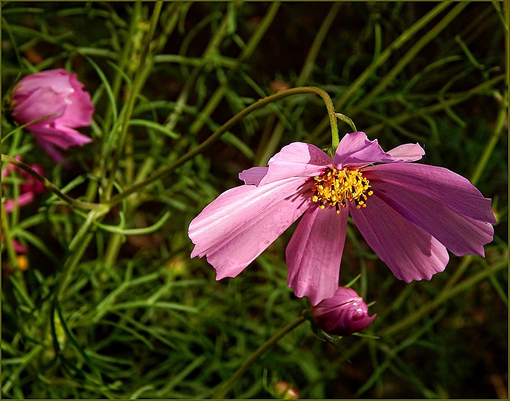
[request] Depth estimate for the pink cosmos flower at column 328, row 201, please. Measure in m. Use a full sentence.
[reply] The distance from the camera to the pink cosmos flower at column 328, row 201 is 0.182 meters.
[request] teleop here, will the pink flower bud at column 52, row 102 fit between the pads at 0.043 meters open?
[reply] yes
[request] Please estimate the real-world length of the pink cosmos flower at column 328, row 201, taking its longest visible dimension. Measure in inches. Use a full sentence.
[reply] Measured along its longest side, the pink cosmos flower at column 328, row 201 is about 2.7 inches.
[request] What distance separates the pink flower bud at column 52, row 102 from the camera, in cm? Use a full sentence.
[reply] The pink flower bud at column 52, row 102 has a depth from the camera of 19.4 centimeters.
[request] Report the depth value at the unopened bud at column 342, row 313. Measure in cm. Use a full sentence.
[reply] The unopened bud at column 342, row 313 lies at roughly 16.8 centimeters from the camera.
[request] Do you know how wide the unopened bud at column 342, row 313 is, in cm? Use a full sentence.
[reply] The real-world width of the unopened bud at column 342, row 313 is close to 1.1 centimeters.
